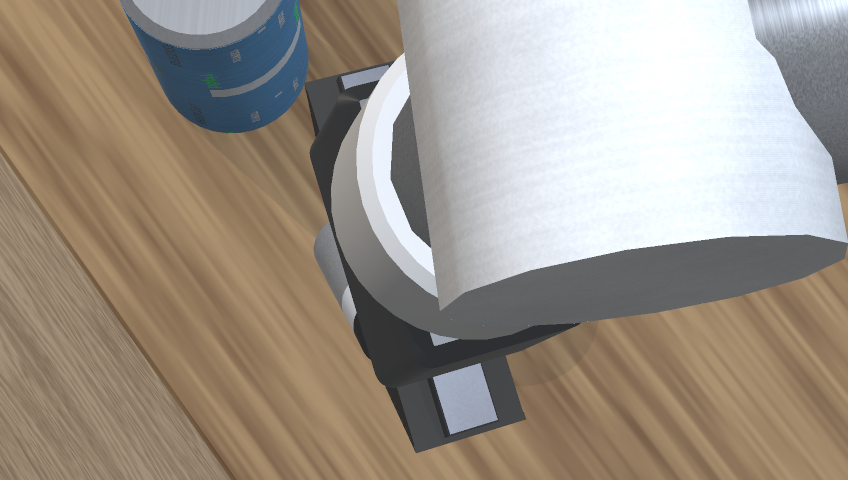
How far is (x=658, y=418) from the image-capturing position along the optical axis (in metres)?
0.70

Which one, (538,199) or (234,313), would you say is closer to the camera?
(538,199)

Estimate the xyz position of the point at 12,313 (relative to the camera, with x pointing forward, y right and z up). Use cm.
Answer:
(165.3, -40.9, -7.3)

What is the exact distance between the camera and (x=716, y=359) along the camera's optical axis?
0.71 m

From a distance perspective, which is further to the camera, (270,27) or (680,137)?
(270,27)

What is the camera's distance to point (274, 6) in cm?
61.2

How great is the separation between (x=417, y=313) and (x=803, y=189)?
13.4 centimetres

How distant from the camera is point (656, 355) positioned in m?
0.71

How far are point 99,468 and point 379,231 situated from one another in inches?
51.96

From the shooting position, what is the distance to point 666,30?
0.26 meters

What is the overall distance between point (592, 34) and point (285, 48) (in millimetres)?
405

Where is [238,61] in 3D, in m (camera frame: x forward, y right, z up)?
(0.631, -0.070, 0.068)

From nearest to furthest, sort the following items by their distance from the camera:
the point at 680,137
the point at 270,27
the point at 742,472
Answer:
the point at 680,137
the point at 270,27
the point at 742,472

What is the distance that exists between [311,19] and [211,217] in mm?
99

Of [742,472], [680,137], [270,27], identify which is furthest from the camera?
[742,472]

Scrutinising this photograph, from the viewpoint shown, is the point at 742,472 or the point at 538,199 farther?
the point at 742,472

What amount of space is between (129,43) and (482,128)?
487 mm

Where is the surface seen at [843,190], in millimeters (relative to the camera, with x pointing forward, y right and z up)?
(722, 182, 21)

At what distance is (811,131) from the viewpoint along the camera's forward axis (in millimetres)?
274

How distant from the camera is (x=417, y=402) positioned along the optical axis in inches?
18.28

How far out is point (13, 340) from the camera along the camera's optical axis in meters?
1.65

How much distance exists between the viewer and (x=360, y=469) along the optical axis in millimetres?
695

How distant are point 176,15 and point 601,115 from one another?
1.222ft
